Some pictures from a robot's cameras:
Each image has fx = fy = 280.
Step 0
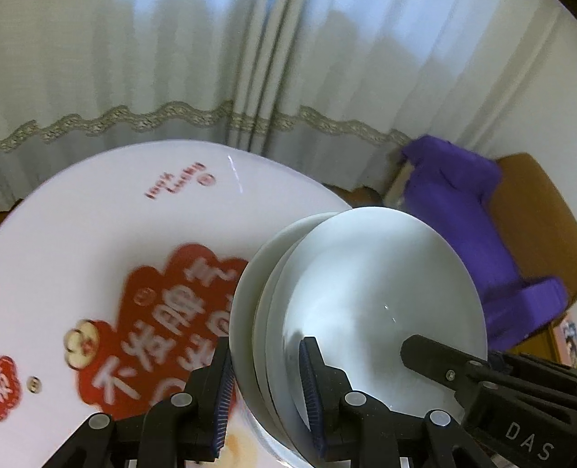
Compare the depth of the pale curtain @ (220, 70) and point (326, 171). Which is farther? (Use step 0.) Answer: point (326, 171)
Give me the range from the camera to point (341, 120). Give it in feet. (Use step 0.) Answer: 4.3
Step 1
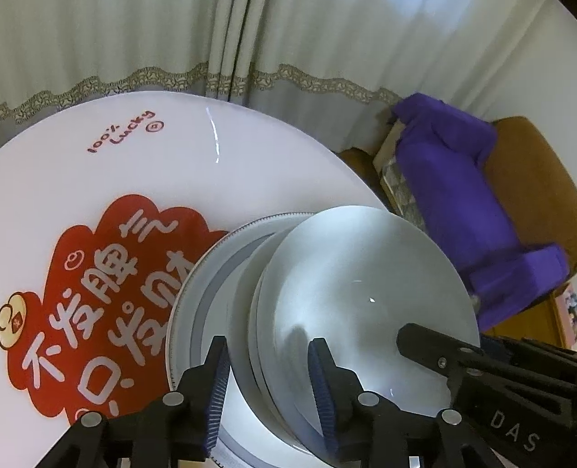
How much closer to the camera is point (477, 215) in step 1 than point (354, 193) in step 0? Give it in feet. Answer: 1.8
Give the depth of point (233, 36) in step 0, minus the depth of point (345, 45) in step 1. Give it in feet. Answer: -0.5
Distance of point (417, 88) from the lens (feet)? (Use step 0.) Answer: 3.9
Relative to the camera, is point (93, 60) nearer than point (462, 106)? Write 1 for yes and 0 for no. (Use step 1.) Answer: 1
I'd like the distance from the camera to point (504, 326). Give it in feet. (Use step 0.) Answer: 3.4
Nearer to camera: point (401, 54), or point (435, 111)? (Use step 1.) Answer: point (401, 54)
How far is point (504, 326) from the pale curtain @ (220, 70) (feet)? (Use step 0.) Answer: 5.3
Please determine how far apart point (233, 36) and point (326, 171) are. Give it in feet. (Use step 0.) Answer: 2.9
